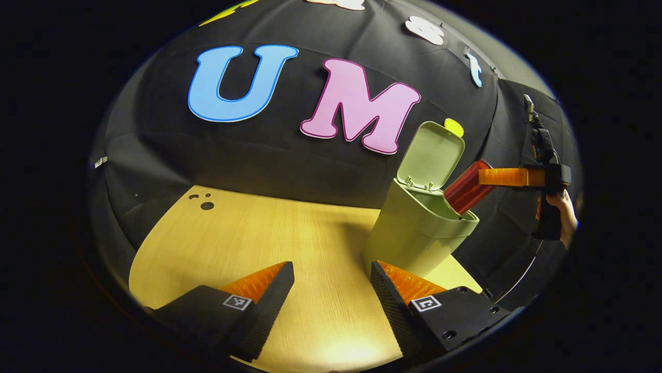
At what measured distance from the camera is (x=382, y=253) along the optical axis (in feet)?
1.266

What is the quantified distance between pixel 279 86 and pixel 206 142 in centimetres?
32.0

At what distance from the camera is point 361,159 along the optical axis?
0.577 metres

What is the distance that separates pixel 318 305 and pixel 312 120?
0.564 meters

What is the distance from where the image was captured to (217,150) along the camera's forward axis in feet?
1.498

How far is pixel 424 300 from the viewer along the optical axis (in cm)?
6.4

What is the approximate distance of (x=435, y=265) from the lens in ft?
1.179

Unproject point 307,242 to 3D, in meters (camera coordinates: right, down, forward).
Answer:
(-0.074, 0.179, 0.491)

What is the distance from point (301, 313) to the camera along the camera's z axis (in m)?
0.262

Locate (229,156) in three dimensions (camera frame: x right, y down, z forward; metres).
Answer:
(-0.351, -0.137, 0.482)

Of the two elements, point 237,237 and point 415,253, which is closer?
point 415,253

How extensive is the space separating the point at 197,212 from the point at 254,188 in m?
0.249

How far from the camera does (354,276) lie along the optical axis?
1.325 ft

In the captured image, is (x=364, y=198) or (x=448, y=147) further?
(x=364, y=198)

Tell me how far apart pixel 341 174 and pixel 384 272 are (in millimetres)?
509

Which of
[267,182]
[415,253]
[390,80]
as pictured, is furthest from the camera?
[267,182]

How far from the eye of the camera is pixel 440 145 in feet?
1.191

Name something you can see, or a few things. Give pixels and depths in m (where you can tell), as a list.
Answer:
- red pop can (467, 186)
- black cloth wall (258, 155): 0.505 m
- wooden table (269, 244): 0.435 m
- light green bin (414, 233): 0.296 m
